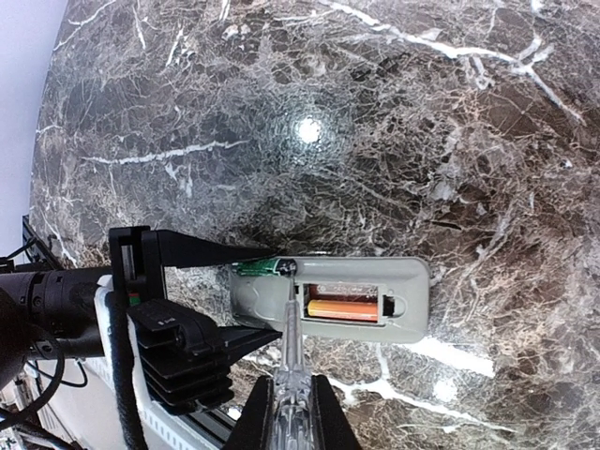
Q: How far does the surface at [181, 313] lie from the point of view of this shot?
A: 10.6 cm from the camera.
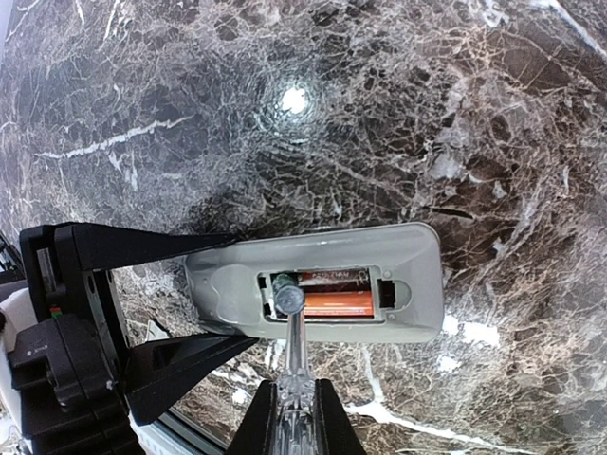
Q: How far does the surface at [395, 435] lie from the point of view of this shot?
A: 15.4 cm from the camera.
